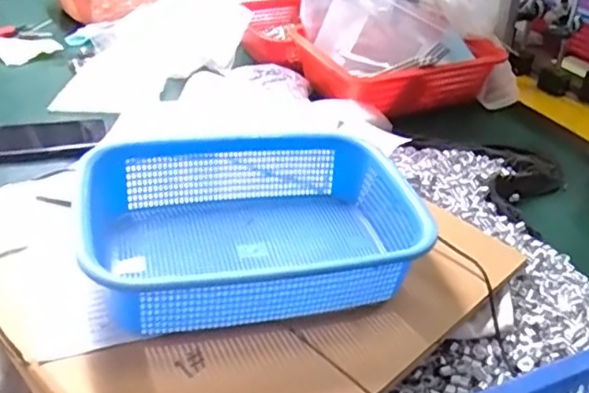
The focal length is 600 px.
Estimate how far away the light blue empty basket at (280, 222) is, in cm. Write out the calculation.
Edge pixels: (77, 240), (435, 224)
True span ≈ 32.3 cm
Apparent span = √((435 − 77)² + (240 − 224)²) = 358 px
Depth = focal length × true span ÷ apparent span = 600 × 32.3 ÷ 358 = 54.1 cm
